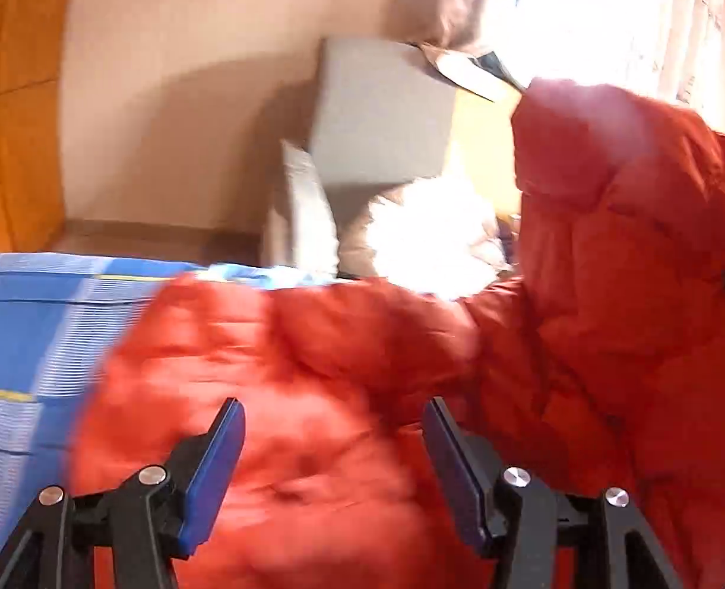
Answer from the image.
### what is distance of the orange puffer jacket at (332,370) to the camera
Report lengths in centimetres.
21.1 cm.

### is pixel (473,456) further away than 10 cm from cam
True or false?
False.

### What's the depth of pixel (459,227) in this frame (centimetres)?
83.4 cm.

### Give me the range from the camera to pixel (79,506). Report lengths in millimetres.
56 mm.

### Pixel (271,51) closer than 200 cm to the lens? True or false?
True.

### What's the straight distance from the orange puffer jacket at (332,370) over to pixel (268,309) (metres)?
0.056 m.

